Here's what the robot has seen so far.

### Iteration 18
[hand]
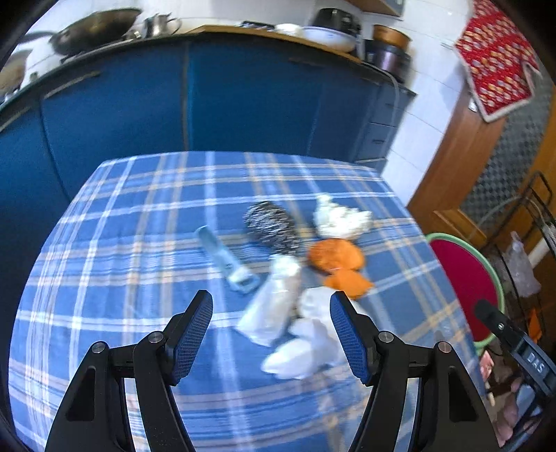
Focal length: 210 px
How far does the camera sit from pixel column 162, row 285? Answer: Around 7.0 inches.
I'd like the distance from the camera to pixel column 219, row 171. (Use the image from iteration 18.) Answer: Around 12.4 inches.

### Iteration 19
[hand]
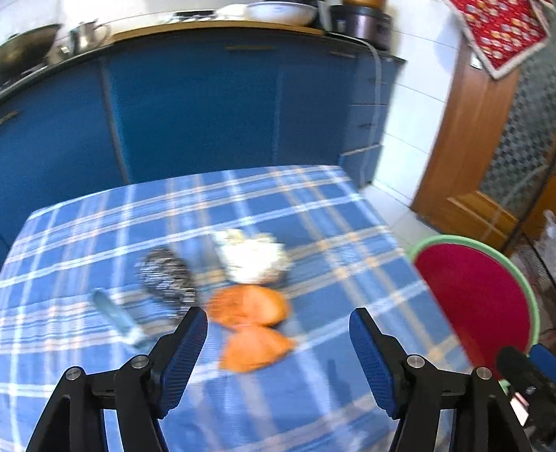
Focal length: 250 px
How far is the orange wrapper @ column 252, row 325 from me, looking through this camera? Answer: Around 6.8 inches.
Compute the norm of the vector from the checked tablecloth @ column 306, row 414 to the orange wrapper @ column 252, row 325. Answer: Around 3.1 inches.

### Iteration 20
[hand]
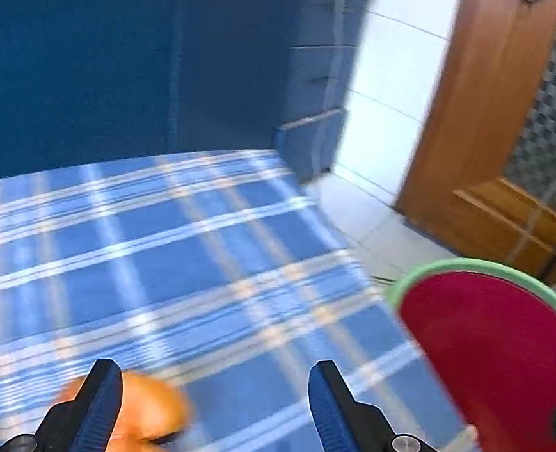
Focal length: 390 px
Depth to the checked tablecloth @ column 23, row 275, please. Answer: Around 8.7 inches.
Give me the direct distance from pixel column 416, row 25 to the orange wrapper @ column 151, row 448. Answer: Around 51.1 inches.
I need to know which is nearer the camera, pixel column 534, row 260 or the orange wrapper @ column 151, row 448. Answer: The orange wrapper @ column 151, row 448.
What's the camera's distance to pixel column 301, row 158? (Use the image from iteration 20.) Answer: Around 51.1 inches.

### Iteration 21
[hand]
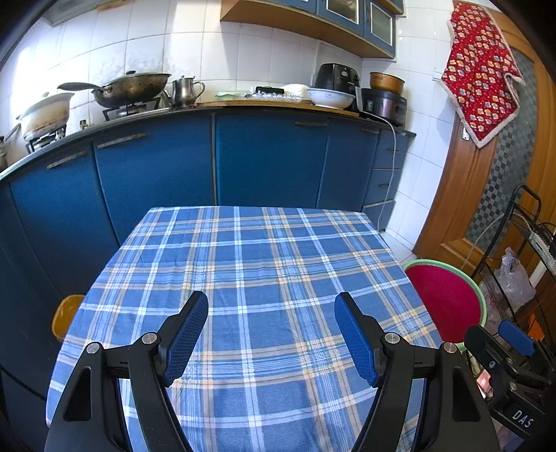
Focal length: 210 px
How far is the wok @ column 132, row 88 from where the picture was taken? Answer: Around 18.6 inches.
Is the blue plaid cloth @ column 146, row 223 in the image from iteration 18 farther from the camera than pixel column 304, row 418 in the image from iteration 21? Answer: Yes.
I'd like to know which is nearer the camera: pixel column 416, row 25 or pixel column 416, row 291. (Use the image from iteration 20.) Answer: Pixel column 416, row 291.
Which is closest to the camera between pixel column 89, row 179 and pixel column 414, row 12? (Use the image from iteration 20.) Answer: Pixel column 89, row 179.
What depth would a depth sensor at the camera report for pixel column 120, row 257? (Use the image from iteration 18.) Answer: Around 7.4 inches.
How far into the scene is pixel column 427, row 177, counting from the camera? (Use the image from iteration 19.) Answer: Around 43.0 inches.
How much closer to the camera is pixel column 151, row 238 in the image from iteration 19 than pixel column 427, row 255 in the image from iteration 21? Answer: 35.7 inches.
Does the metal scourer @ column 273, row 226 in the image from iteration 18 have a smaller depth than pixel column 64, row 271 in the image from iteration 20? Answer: Yes.
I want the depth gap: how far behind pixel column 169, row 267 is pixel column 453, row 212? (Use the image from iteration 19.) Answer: Around 33.4 inches.
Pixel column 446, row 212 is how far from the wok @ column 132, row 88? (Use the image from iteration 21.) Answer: Around 64.5 inches.
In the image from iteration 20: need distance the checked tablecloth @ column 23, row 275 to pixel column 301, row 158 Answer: Around 44.6 inches.
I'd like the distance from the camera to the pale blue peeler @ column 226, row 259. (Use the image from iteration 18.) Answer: Around 8.0 inches.
